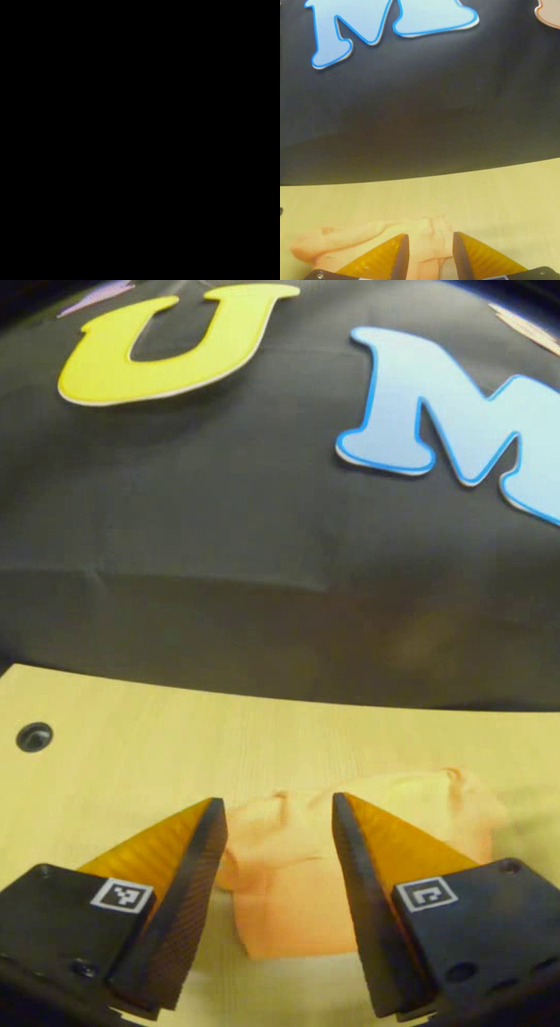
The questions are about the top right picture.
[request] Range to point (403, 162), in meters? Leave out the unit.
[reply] 0.343
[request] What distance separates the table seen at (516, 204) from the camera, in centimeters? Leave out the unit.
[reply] 26.3
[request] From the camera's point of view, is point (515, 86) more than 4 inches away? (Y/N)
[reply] Y.
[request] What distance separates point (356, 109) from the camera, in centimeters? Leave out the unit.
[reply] 28.8
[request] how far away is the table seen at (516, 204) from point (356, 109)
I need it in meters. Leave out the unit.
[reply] 0.338
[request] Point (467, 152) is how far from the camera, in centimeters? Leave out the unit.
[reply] 31.9
